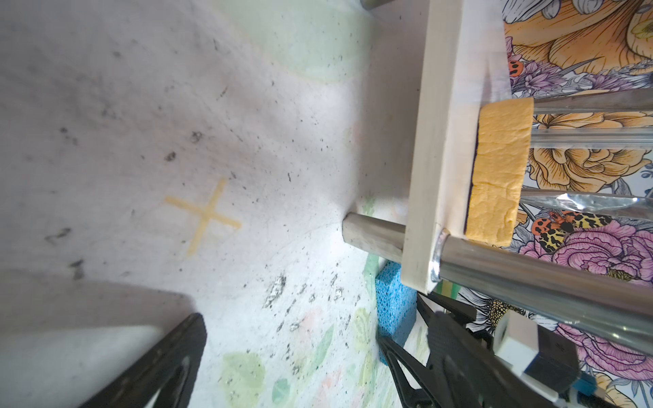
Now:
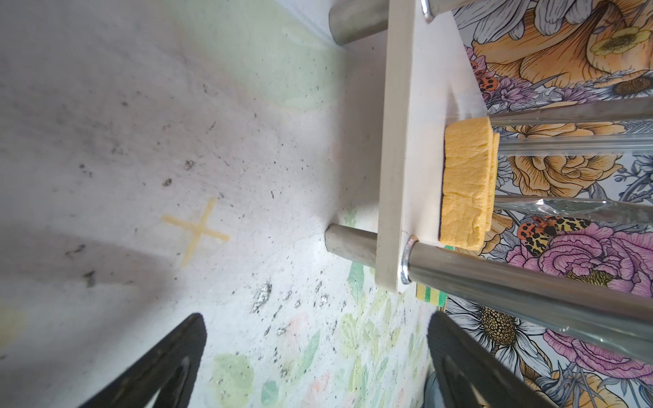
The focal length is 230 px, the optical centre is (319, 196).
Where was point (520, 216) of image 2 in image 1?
[536, 211]
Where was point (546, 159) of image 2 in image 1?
[567, 152]
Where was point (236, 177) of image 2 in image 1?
[250, 155]
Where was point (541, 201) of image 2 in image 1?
[564, 195]
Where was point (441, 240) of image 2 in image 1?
[466, 234]
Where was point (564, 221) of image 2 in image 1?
[583, 218]
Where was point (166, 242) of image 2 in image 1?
[170, 228]
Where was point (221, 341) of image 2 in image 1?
[231, 338]
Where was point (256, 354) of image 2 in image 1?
[268, 351]
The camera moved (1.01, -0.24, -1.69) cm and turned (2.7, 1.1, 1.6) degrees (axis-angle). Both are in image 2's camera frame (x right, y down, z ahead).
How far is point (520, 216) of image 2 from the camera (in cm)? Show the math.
Same point in image 1: (536, 211)
Lens distortion: small
Corrected for the turn = (536, 211) rotated by (-2.7, -1.1, -1.6) degrees = (529, 216)
Disparity in x = 529 - 520 = 9 px, too small to triangulate
Estimated depth ≈ 70.4 cm
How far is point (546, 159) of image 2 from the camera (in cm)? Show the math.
Same point in image 1: (567, 152)
Lens distortion: small
Corrected for the turn = (567, 152) rotated by (-2.7, -1.1, -1.6) degrees = (555, 157)
Disparity in x = 555 - 546 = 9 px, too small to triangulate
Estimated depth ≈ 70.7 cm
